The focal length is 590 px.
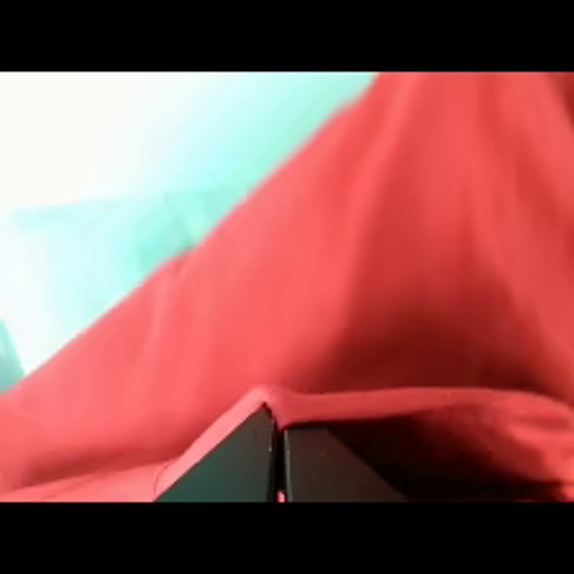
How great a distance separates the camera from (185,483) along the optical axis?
0.372ft

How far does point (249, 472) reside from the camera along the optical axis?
0.118 metres

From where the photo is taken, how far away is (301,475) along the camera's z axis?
0.116 metres
